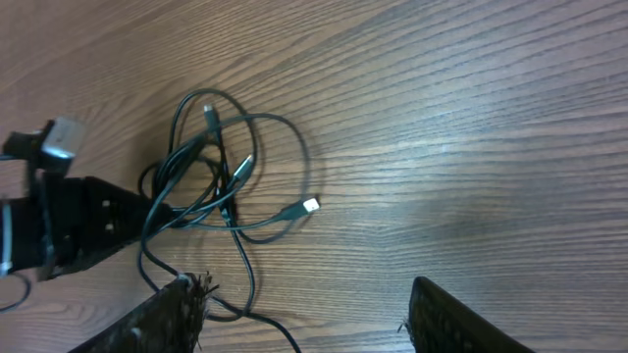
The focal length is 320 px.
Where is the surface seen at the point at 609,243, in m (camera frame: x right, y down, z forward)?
(0.213, 0.049, 0.225)

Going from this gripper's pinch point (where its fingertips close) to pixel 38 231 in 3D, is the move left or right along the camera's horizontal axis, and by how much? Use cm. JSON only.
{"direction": "left", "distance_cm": 20.5}

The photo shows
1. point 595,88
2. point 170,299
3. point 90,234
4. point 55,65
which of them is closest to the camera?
point 170,299

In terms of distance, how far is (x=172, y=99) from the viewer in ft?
1.264

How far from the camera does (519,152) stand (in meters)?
0.244

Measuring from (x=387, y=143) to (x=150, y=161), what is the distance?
0.297 meters

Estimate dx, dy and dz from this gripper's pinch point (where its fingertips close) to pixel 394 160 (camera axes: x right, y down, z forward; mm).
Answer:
(75, -48, 188)

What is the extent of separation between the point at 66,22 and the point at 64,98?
0.365ft

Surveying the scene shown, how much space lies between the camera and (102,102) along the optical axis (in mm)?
437

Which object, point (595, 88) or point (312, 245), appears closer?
point (595, 88)

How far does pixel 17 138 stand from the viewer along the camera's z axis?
0.259 m

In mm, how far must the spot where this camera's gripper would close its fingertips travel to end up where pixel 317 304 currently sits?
243

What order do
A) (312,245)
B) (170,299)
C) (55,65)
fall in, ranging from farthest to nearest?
(55,65) → (312,245) → (170,299)

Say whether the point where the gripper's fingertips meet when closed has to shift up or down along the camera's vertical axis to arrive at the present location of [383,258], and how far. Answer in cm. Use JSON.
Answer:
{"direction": "down", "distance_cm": 4.1}

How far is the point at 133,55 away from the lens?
1.342ft

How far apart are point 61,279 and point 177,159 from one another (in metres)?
0.319

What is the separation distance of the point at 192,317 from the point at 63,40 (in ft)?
1.842

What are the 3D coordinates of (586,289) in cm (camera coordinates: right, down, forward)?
(20.2, 8.4, 23.1)

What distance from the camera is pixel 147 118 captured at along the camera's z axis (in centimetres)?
40.3

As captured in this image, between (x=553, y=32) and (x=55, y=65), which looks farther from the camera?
(x=55, y=65)

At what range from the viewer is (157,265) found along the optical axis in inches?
15.90

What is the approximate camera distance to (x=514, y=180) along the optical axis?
0.246m

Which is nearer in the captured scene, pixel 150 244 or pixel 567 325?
pixel 567 325

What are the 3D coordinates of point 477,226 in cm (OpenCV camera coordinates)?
(13.6, 4.2, 25.8)

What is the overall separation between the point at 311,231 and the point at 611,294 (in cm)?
23.5

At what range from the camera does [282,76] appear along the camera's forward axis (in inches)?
12.77

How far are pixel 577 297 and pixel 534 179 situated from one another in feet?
0.300
